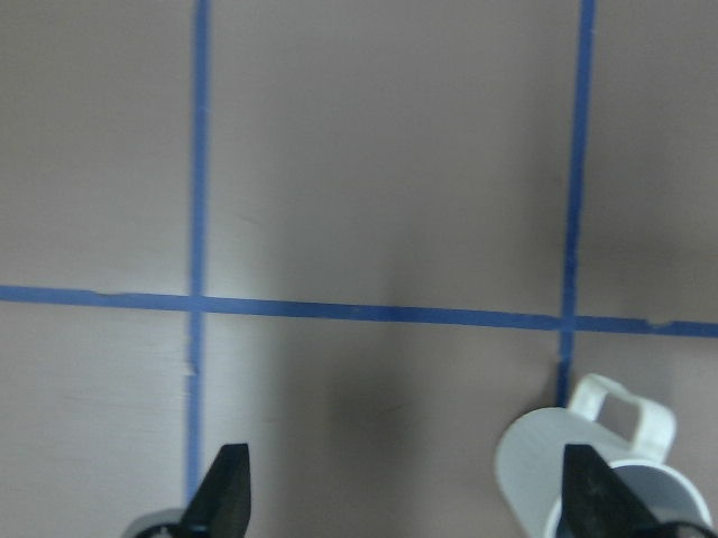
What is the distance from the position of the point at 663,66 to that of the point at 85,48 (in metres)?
0.42

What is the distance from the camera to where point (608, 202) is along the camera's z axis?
38.2 centimetres

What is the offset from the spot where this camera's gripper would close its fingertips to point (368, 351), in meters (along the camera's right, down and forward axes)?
(-0.008, 0.003, 0.220)

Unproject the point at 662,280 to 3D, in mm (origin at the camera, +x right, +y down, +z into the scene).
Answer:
(222, 9, 385)

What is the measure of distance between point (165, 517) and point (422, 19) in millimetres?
408

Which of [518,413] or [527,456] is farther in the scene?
[518,413]

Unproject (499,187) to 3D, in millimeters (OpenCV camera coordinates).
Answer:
(99, -59, 379)

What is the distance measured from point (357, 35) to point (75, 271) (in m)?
0.27

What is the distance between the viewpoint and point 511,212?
38.0cm

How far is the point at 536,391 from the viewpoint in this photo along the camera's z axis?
0.39 meters

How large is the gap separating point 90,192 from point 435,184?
0.25 meters

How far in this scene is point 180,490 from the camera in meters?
0.38

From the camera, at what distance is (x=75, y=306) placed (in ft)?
1.23

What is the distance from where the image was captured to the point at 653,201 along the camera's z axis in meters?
0.38

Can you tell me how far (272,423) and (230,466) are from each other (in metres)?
0.26

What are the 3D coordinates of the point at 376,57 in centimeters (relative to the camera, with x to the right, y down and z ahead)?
(0.9, -15.2, 37.4)

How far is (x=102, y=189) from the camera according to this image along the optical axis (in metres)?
0.37

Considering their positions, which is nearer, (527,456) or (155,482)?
(527,456)

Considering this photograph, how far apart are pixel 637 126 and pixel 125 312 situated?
39.8 cm

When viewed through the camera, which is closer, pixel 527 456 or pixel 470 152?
pixel 527 456

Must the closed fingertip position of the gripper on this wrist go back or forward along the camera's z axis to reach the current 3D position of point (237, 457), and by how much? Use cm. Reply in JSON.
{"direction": "back", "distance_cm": 2.5}

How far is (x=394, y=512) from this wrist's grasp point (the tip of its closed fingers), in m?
0.26

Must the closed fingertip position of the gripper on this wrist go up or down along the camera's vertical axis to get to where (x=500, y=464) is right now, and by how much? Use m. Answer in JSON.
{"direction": "down", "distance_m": 0.080}

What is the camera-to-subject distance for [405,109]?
37.6cm

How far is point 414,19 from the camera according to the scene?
373 millimetres
